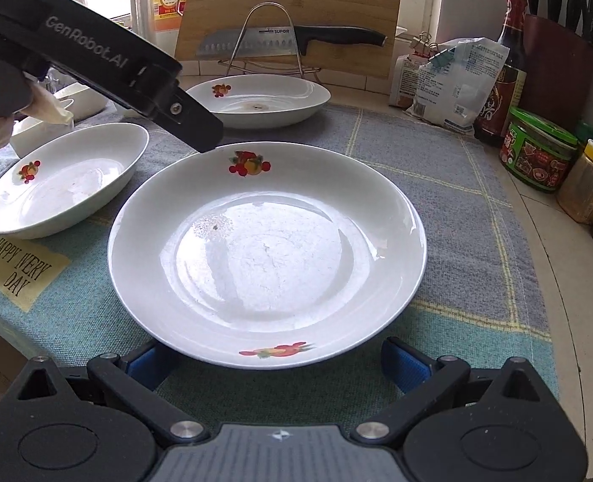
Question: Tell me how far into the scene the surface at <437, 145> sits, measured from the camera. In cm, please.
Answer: Estimated at 34.8 cm.

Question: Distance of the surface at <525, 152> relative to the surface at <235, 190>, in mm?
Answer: Around 340 mm.

